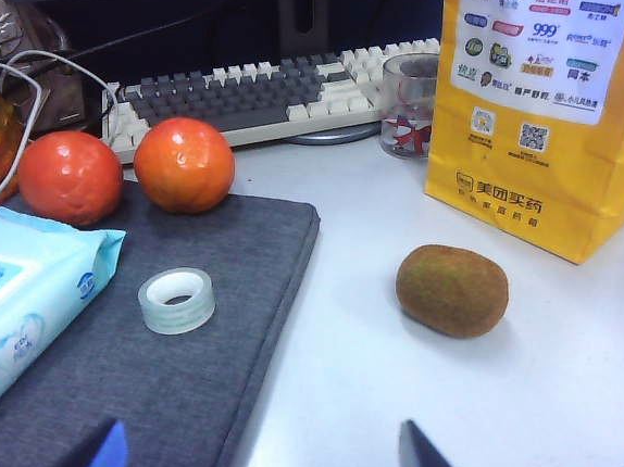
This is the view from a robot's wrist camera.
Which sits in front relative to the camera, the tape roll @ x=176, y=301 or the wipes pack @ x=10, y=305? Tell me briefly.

Pretty sure it's the wipes pack.

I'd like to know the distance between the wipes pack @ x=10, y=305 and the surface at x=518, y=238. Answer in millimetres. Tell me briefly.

About 367 mm apart.

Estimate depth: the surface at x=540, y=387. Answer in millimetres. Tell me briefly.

The camera is 298 mm from the surface at x=540, y=387.

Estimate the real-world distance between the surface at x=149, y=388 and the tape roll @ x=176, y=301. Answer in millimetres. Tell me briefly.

Close to 68 mm.

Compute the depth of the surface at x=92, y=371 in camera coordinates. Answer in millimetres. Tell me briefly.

It's about 290 mm away.

